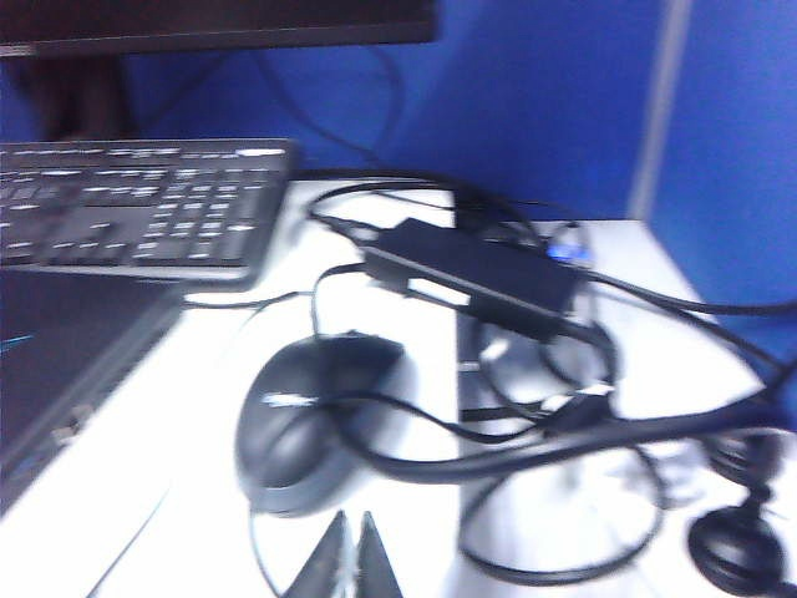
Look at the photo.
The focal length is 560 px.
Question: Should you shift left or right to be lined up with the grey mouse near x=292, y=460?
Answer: left

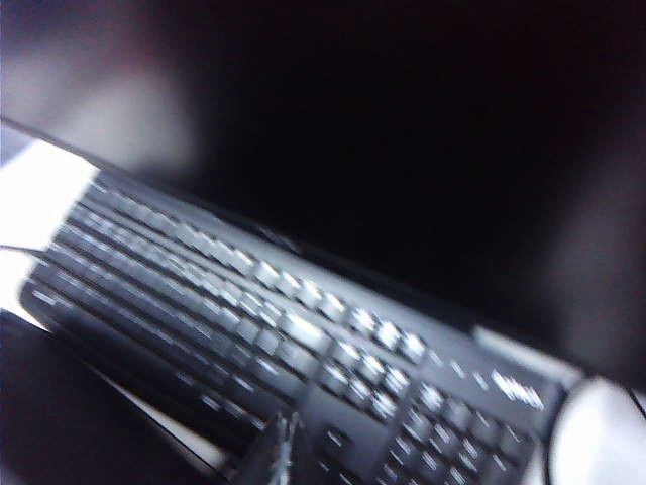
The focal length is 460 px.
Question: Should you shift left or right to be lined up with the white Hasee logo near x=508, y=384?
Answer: right

